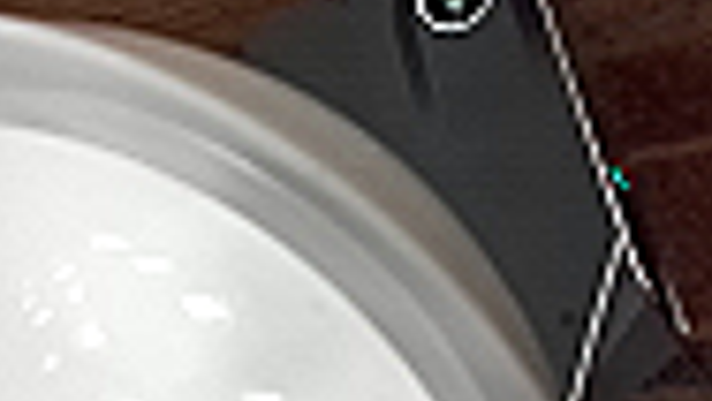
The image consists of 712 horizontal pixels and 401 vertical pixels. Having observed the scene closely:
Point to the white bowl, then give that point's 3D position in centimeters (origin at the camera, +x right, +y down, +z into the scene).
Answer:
(109, 321), at (-5.8, 2.9, 16.3)

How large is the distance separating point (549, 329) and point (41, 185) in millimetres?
383

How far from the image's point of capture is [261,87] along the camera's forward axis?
0.128 metres

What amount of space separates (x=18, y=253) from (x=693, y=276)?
68.9 cm

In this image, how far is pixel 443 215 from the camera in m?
0.127

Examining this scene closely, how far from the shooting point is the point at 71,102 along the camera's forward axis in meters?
0.127

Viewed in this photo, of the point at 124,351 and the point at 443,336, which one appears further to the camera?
the point at 124,351

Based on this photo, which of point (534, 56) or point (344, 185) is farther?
point (534, 56)

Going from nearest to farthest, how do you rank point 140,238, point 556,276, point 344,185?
point 344,185 → point 140,238 → point 556,276

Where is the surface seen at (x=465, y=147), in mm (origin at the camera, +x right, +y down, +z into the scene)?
(81, -39, 500)

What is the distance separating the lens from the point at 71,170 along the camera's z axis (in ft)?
0.483

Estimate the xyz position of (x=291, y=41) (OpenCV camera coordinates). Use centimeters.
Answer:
(-5.4, -13.4, 58.0)

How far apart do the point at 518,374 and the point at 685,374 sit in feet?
2.295

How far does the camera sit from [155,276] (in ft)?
0.520

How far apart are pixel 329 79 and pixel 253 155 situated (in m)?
0.449

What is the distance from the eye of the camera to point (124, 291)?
0.161m

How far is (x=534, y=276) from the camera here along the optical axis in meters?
0.470

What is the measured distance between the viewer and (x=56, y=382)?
0.167m
